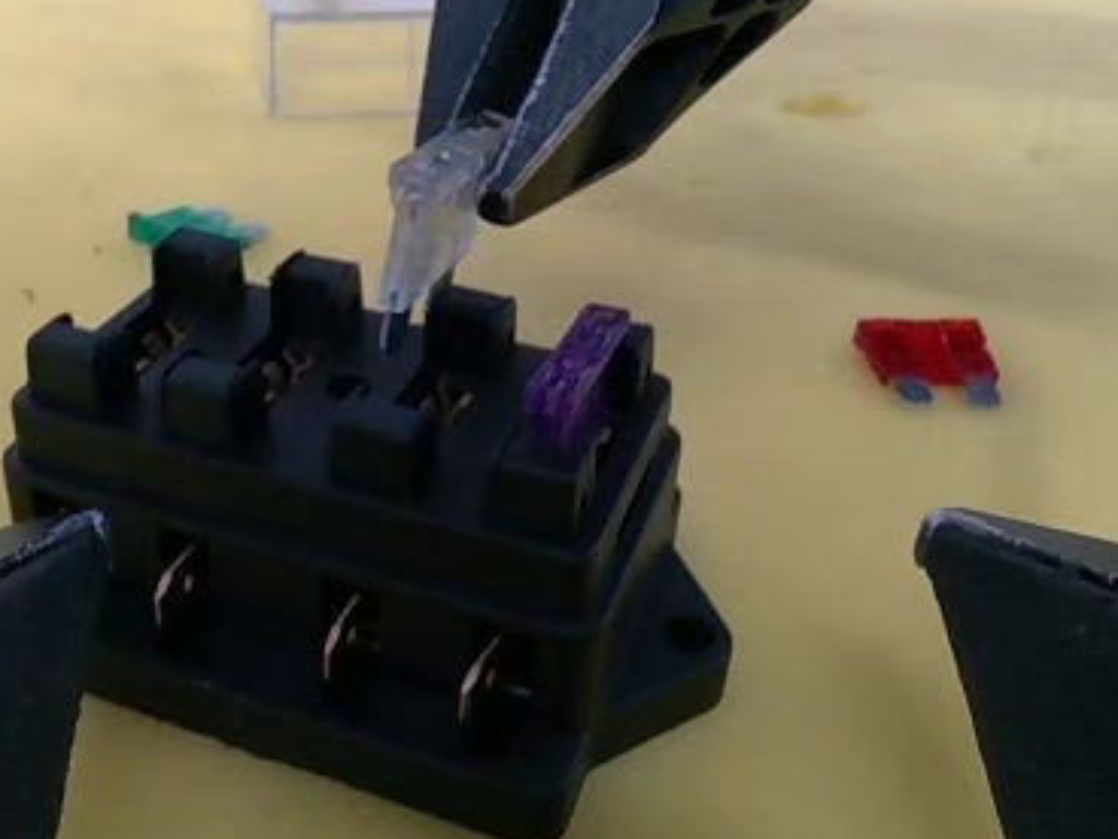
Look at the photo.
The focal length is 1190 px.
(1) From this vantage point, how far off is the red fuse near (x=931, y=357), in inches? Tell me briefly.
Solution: Along the camera's viewing axis, the red fuse near (x=931, y=357) is 7.5 in out.
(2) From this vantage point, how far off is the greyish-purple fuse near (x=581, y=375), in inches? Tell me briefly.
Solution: Along the camera's viewing axis, the greyish-purple fuse near (x=581, y=375) is 4.5 in out.
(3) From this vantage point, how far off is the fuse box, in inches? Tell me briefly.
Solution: Along the camera's viewing axis, the fuse box is 4.7 in out.
